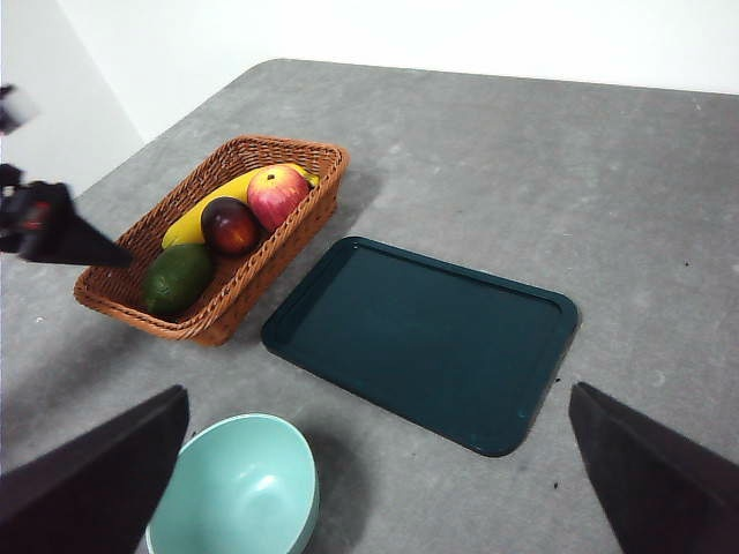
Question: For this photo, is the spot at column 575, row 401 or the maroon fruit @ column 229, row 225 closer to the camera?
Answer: The spot at column 575, row 401

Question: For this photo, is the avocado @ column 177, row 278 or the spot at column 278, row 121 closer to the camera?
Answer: The avocado @ column 177, row 278

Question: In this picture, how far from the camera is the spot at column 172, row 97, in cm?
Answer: 120.1 centimeters

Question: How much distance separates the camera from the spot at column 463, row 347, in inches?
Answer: 17.9 inches

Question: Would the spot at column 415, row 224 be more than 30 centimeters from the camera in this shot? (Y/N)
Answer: Y

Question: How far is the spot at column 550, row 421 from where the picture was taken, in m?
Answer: 0.397 meters

